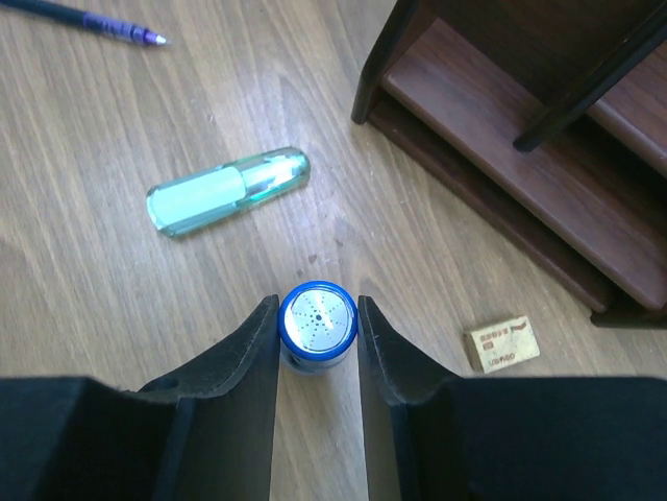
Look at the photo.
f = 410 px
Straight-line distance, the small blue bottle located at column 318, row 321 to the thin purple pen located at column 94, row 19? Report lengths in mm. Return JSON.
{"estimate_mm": 217}
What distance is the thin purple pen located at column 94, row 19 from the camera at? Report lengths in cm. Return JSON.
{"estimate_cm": 22.3}
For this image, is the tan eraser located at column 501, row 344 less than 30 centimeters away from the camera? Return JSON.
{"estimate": true}
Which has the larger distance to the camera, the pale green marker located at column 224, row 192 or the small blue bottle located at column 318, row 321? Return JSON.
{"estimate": "pale green marker"}
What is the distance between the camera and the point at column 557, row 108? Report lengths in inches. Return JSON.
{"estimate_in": 6.4}
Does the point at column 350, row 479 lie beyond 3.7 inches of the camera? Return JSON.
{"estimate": true}
